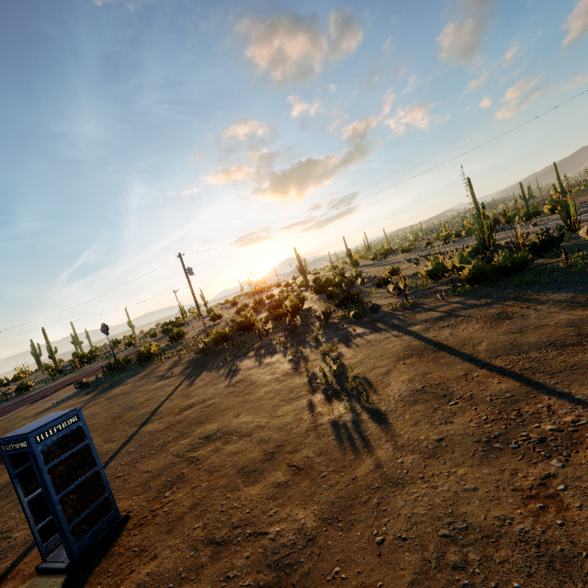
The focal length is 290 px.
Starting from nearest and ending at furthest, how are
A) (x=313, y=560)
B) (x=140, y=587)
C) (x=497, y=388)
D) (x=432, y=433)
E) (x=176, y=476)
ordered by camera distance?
(x=313, y=560) < (x=140, y=587) < (x=432, y=433) < (x=497, y=388) < (x=176, y=476)

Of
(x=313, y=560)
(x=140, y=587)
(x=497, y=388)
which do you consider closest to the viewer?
(x=313, y=560)

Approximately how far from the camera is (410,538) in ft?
13.3

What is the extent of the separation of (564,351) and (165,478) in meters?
10.8

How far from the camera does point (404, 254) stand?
67.1 metres

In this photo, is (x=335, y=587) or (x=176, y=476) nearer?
(x=335, y=587)

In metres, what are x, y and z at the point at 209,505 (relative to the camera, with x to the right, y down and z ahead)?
(-1.74, 4.34, 6.03)

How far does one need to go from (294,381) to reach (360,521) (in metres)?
6.96

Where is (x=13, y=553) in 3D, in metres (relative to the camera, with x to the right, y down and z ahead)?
(-6.28, 5.81, 6.58)

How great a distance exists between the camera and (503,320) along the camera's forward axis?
10.9 metres

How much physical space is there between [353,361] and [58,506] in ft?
30.3

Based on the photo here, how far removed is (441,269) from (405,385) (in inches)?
649

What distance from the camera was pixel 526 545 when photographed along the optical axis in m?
3.50

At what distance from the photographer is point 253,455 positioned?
7.32 m

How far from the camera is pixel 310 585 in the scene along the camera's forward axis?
12.8 ft

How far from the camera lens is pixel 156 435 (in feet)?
34.5

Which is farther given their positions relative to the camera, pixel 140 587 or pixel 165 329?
pixel 165 329

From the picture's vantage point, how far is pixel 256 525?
5141mm

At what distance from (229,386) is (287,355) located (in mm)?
3207

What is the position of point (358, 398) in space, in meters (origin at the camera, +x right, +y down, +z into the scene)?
(1.88, 3.02, 8.52)

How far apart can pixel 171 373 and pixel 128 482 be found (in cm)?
1206

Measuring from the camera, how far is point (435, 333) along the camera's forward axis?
1188cm

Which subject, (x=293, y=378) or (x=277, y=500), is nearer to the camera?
(x=277, y=500)
